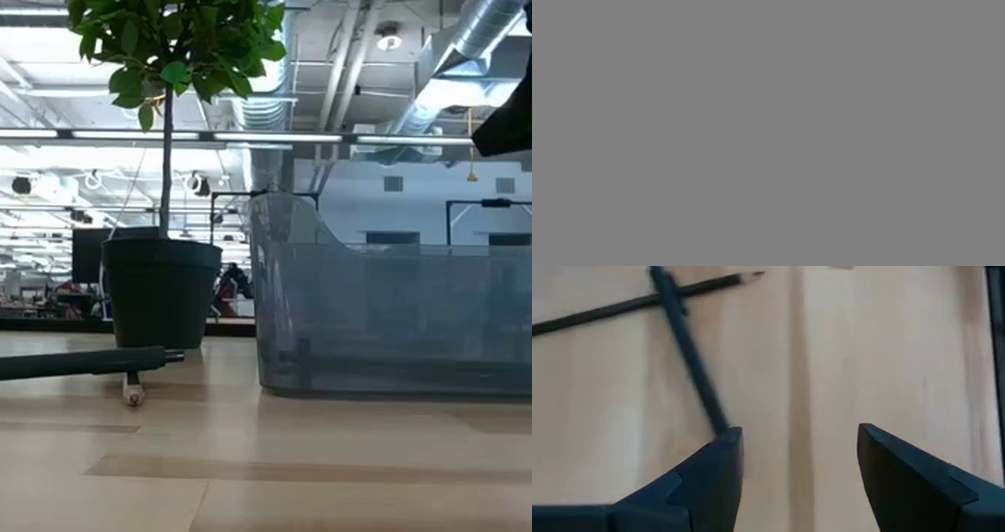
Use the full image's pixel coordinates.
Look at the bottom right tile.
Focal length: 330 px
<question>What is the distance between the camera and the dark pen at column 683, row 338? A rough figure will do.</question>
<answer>8 inches</answer>
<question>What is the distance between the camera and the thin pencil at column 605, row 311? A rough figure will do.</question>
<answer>8 inches</answer>
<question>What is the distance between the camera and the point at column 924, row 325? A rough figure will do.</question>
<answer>10 inches</answer>
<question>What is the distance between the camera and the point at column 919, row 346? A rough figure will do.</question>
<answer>9 inches</answer>
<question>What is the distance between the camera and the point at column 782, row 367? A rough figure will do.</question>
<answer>9 inches</answer>
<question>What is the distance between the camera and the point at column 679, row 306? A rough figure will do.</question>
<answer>8 inches</answer>
